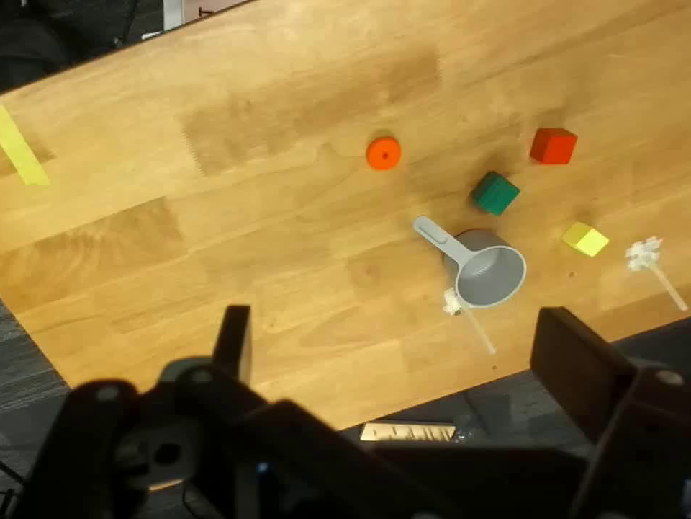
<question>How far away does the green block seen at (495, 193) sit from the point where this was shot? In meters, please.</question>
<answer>0.589 meters</answer>
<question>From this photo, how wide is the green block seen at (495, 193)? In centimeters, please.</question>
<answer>4.2 centimeters</answer>
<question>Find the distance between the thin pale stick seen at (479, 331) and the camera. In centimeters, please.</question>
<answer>69.9 centimeters</answer>
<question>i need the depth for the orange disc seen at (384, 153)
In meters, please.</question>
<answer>0.576 meters</answer>
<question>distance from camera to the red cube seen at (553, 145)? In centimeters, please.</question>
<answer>57.6 centimeters</answer>
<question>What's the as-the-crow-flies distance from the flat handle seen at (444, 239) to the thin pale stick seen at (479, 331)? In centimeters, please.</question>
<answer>18.2 centimeters</answer>
